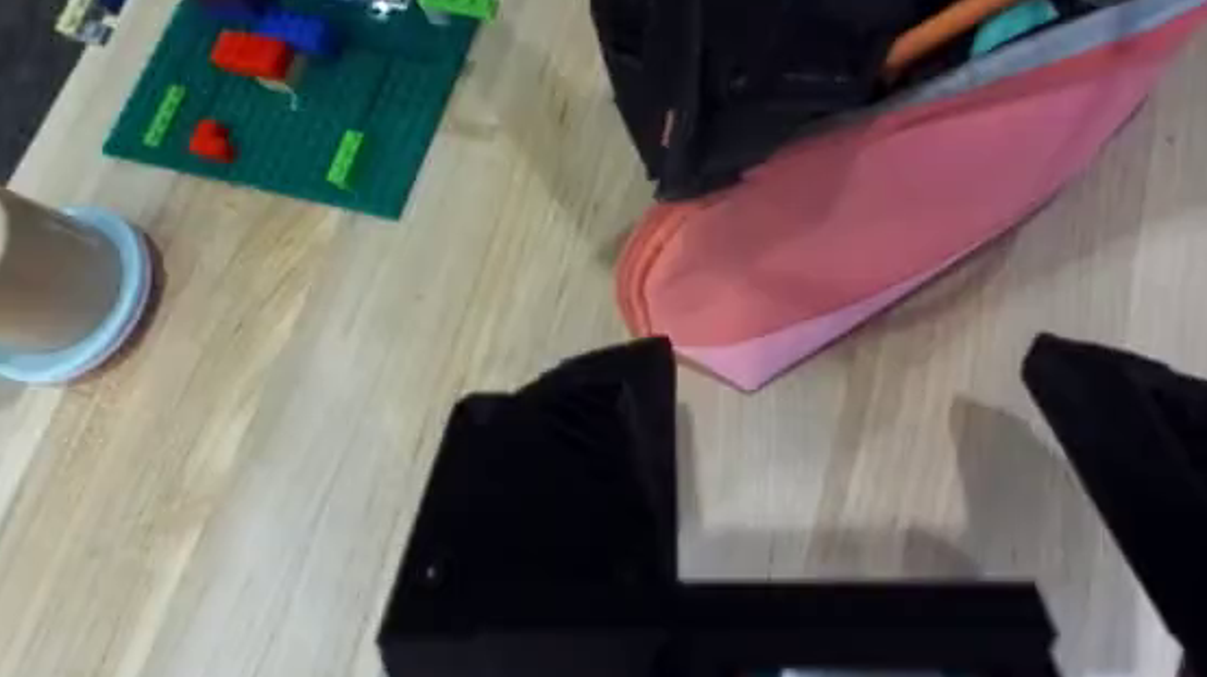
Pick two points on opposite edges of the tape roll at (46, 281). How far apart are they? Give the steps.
Real span ≈ 5.7 cm
Edge pixels: (51, 210), (51, 349)
Span in pixels = 349 − 210 = 139 px
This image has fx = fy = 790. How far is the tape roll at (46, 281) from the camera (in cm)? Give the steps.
Distance from the camera = focal length × real span / span in pixels = 790 × 5.7 / 139 = 32.4 cm
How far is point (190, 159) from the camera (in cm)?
36.7
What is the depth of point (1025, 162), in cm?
24.9
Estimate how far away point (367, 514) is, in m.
0.305
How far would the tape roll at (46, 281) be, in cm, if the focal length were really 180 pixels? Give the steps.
Distance from the camera = focal length × real span / span in pixels = 180 × 5.7 / 139 = 7.4 cm
